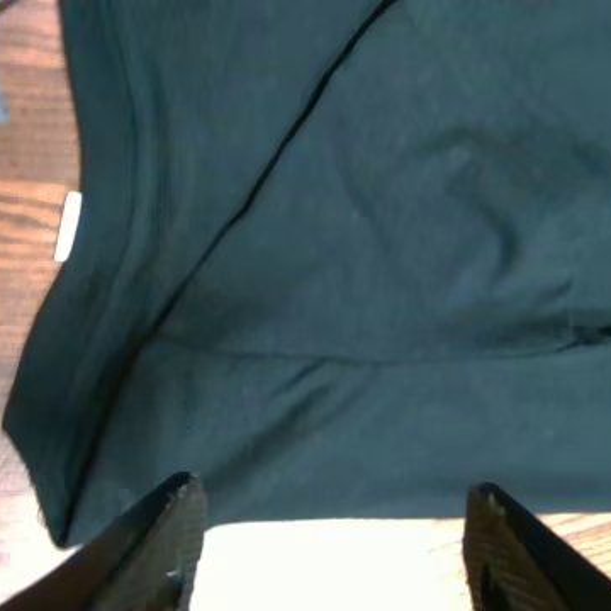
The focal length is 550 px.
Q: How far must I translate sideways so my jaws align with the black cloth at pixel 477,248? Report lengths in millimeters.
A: 68 millimeters right
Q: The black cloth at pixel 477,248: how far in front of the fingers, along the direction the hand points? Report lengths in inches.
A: ~7.1 inches
